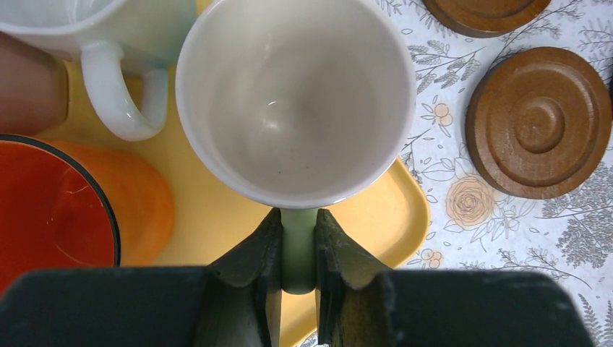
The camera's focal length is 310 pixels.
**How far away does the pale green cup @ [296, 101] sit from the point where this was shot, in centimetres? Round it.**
Approximately 16 cm.

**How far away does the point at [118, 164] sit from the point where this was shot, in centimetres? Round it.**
Approximately 16 cm.

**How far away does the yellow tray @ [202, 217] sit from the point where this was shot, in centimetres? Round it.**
Approximately 21 cm.

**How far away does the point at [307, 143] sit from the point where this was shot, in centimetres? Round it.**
Approximately 16 cm.

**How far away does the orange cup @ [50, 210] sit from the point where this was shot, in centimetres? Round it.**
Approximately 20 cm.

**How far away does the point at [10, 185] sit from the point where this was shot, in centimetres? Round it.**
Approximately 16 cm.

